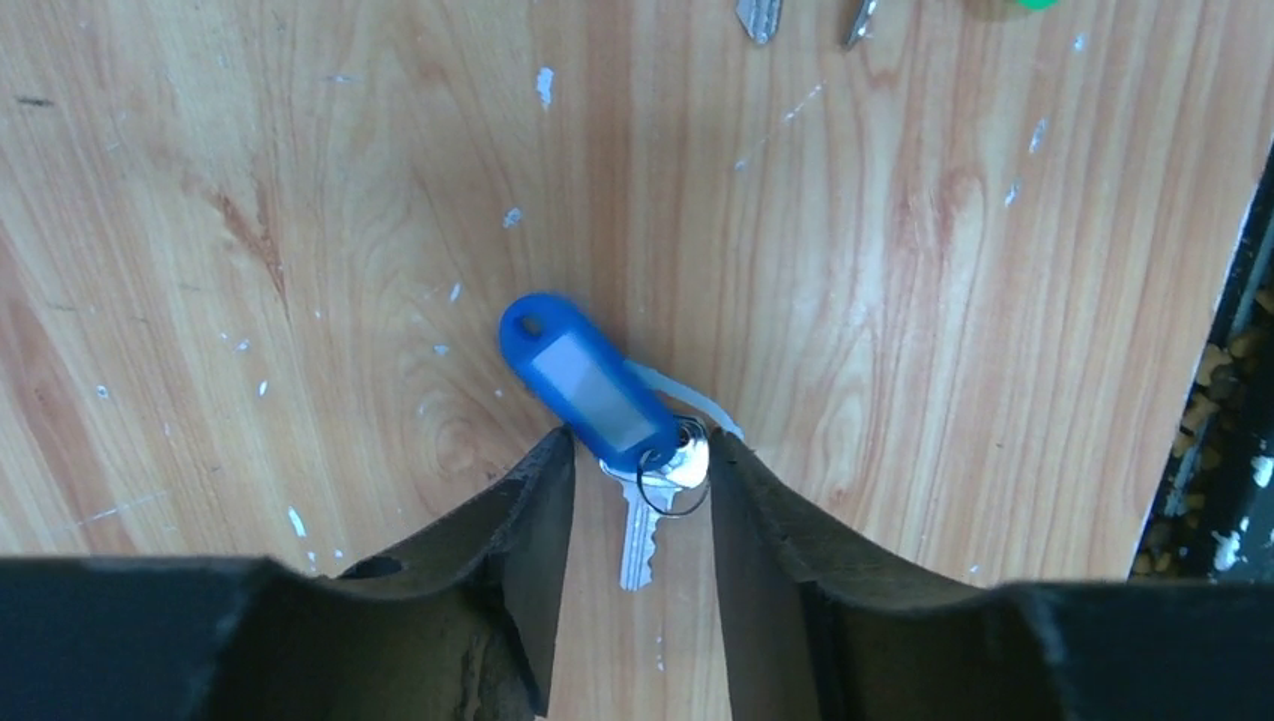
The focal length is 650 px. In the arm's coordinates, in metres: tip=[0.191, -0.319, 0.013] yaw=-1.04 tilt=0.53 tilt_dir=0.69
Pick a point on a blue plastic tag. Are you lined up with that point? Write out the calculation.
Blue plastic tag: pixel (564, 359)
Spot straight below the gripper: (642, 442)
Gap right in the image ≈ -0.015 m
Gap up in the image ≈ 0.024 m
Image right, in the arm's axes = (cos(yaw), sin(yaw)) = (cos(-1.04), sin(-1.04)) = (0.506, -0.862)
Image up, in the arm's axes = (-sin(yaw), cos(yaw)) = (0.862, 0.506)
Move = gap right * image right + gap up * image up = -0.015 * (0.506, -0.862) + 0.024 * (0.862, 0.506) = (0.013, 0.025) m
New position = tip + move = (0.191, -0.319) + (0.013, 0.025) = (0.204, -0.294) m
Distance to move = sqrt(0.013^2 + 0.025^2) = 0.028 m
Lined up (within 0.02 m)? 0.028 >= 0.02, so no
